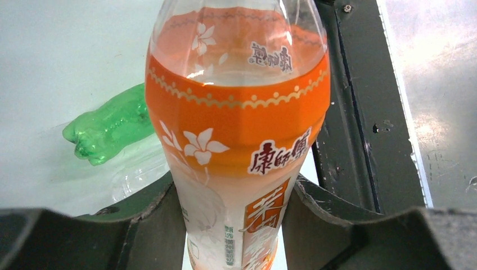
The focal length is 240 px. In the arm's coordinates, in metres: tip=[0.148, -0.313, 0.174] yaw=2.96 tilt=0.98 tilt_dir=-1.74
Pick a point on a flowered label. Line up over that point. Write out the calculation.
Flowered label: at (272, 157)
Going straight down, the gripper lands at: (236, 164)
Gap right in the picture ≈ 0.014 m
Gap up in the picture ≈ 0.003 m
Picture right, in the arm's axes = (cos(yaw), sin(yaw)) = (cos(2.96), sin(2.96)) = (-0.984, 0.181)
Picture up, in the arm's axes = (-sin(yaw), cos(yaw)) = (-0.181, -0.984)
Move = gap right × picture right + gap up × picture up = 0.014 × (-0.984, 0.181) + 0.003 × (-0.181, -0.984) = (-0.014, 0.000) m
Target = tip + move = (0.148, -0.313) + (-0.014, 0.000) = (0.134, -0.313) m
Length of the move = √((-0.014)² + 0.000²) = 0.014 m
Already lined up (within 0.02 m)? 0.014 < 0.02, so yes
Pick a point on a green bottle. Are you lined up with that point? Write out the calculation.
Green bottle: at (106, 129)
Going straight down, the gripper lands at: (236, 164)
Gap right in the picture ≈ -0.148 m
Gap up in the picture ≈ 0.037 m
Picture right, in the arm's axes = (cos(yaw), sin(yaw)) = (cos(2.96), sin(2.96)) = (-0.984, 0.181)
Picture up, in the arm's axes = (-sin(yaw), cos(yaw)) = (-0.181, -0.984)
Move = gap right × picture right + gap up × picture up = -0.148 × (-0.984, 0.181) + 0.037 × (-0.181, -0.984) = (0.139, -0.063) m
Target = tip + move = (0.148, -0.313) + (0.139, -0.063) = (0.287, -0.376) m
Length of the move = √(0.139² + (-0.063)²) = 0.153 m
Lined up (within 0.02 m)? 0.153 ≥ 0.02, so no
